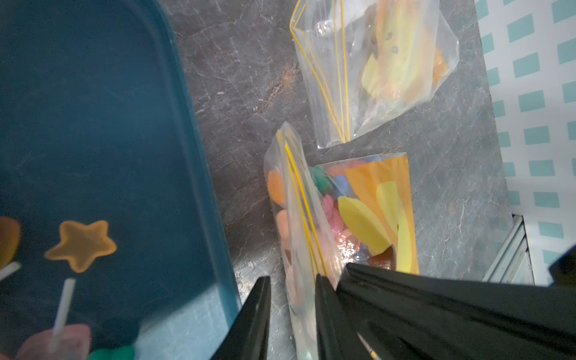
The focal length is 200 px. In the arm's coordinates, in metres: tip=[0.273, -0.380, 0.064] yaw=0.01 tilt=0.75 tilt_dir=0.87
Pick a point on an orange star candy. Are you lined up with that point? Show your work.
Orange star candy: at (87, 243)
Going straight down, the gripper lands at: (253, 258)
Error right in the picture: about -0.082 m
Error up in the picture: about 0.021 m
Picture right, in the arm's axes = (cos(yaw), sin(yaw)) = (cos(0.01), sin(0.01)) = (1.000, 0.010)
Picture up, in the arm's axes = (-sin(yaw), cos(yaw)) = (-0.010, 1.000)
Move = error right * picture right + error up * picture up = -0.082 * (1.000, 0.010) + 0.021 * (-0.010, 1.000) = (-0.082, 0.020) m
Target = tip + move = (0.273, -0.380) + (-0.082, 0.020) = (0.191, -0.360) m
Distance to move = sqrt((-0.082)^2 + 0.020^2) = 0.084 m
Lined up (within 0.02 m)? 0.084 >= 0.02, so no
